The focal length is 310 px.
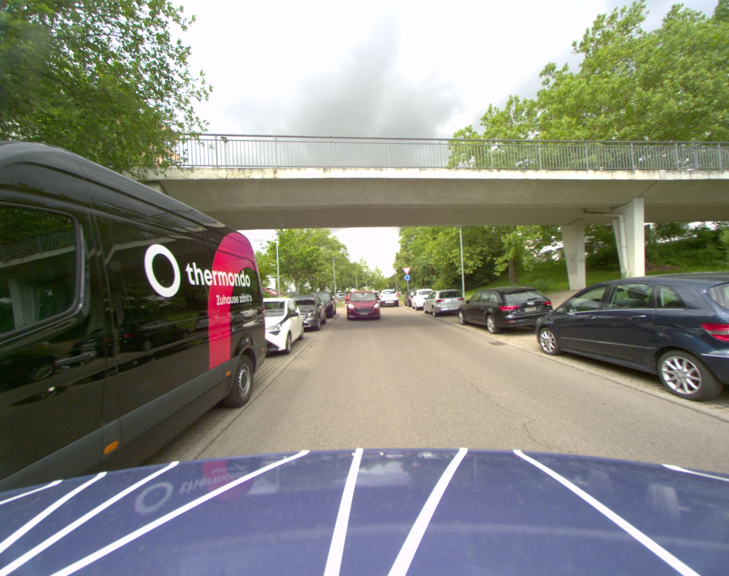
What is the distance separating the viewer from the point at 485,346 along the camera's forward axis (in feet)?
28.5

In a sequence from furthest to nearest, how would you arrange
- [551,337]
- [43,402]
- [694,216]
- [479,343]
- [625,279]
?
[694,216], [625,279], [479,343], [551,337], [43,402]

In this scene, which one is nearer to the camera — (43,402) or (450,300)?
(43,402)

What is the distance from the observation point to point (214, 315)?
3540mm

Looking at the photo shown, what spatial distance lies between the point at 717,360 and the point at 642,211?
16.5 meters

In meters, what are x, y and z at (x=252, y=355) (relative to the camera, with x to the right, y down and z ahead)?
(-1.72, 1.04, 4.66)

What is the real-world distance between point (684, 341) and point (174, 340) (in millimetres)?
5855

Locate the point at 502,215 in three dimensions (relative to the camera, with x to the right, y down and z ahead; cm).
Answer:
(671, -351, 1515)

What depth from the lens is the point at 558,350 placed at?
6.47 meters

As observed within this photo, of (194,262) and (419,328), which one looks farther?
(419,328)

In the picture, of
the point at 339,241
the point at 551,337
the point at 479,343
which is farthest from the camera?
the point at 339,241

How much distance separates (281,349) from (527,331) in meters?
8.37

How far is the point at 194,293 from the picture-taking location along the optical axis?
10.5 ft

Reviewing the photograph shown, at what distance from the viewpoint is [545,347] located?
689cm

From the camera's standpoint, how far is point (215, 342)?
349cm

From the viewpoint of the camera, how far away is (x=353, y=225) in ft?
48.2

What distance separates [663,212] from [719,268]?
636 cm

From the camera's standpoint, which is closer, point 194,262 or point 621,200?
point 194,262

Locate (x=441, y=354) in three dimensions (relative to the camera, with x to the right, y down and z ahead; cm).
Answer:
(194, 169, 779)

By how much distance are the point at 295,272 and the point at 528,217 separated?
27958 millimetres

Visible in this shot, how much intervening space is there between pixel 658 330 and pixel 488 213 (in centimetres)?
1169

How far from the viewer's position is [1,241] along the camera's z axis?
1503mm

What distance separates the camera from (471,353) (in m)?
7.79
